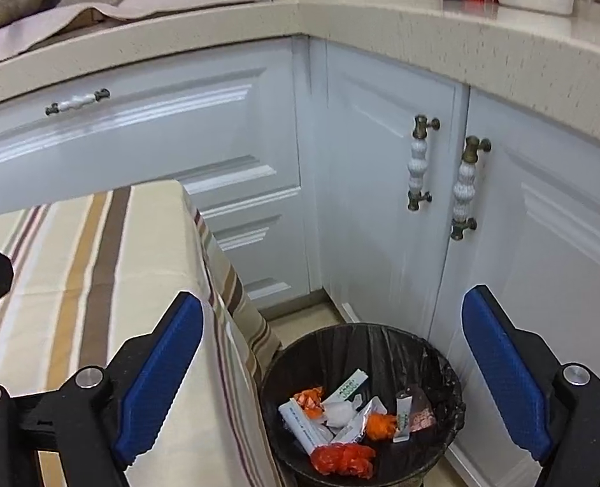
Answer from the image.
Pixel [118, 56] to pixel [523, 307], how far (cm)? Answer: 66.1 cm.
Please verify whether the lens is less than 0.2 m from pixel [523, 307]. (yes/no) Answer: No.
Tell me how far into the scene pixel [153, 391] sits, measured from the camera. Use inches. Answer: 3.5 in.
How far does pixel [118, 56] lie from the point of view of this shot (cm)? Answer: 52.5 cm.
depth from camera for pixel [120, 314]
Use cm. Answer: 33.3 cm.
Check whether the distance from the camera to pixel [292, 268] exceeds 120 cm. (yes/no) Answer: No.
